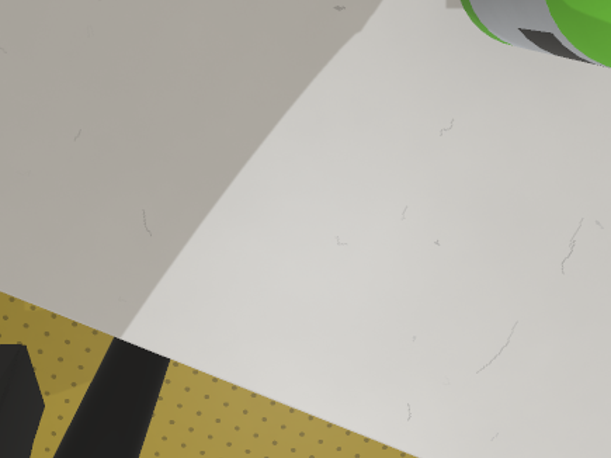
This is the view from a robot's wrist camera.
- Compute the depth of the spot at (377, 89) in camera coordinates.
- roughly 11.2 inches
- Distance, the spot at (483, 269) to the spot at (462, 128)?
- roughly 2.5 inches
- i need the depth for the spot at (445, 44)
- roughly 11.0 inches
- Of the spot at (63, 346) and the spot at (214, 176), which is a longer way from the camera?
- the spot at (63, 346)
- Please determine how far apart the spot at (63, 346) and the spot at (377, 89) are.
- roughly 37.5 inches
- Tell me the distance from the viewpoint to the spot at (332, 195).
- roughly 11.8 inches
